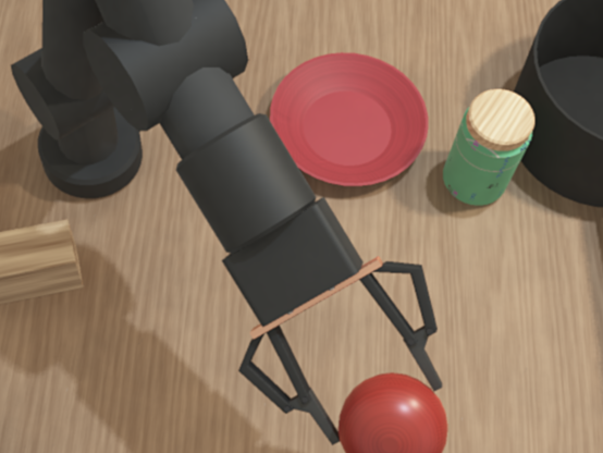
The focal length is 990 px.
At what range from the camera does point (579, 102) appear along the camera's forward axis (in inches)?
42.91

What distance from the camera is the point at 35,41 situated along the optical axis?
108.5 cm

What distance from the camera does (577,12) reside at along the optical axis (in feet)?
3.439

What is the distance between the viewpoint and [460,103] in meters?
1.084

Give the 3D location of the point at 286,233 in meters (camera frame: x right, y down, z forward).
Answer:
(-0.010, 0.005, 0.677)

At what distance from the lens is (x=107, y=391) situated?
2.975ft

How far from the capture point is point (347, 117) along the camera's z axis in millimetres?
1061

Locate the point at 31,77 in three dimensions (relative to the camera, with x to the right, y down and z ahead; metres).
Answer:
(-0.234, -0.128, 0.856)

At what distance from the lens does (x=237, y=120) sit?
67.3 cm

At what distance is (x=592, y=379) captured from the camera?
945mm

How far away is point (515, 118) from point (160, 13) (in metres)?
0.417

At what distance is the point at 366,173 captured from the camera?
1.019 metres

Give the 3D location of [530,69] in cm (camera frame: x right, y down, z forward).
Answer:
(22.5, -15.4, 98.6)

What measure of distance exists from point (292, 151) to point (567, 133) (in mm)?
271
